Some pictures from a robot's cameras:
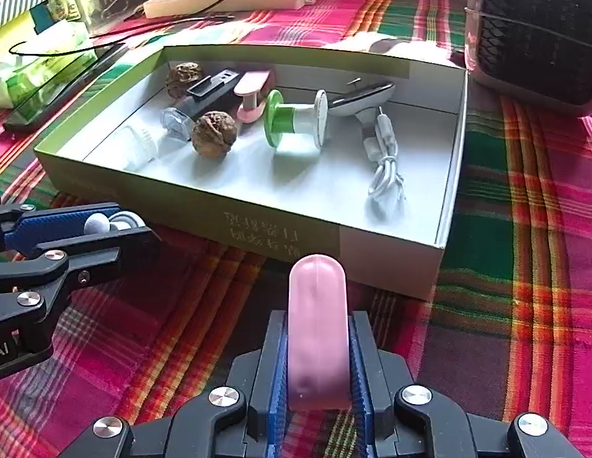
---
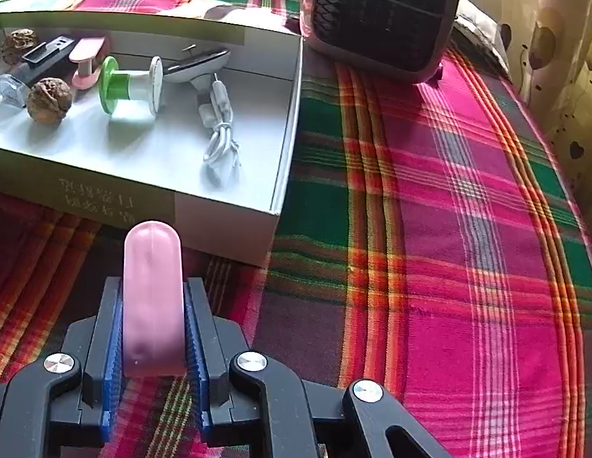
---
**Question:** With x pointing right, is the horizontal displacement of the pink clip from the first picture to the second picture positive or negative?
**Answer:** negative

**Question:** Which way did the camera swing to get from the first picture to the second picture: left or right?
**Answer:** right

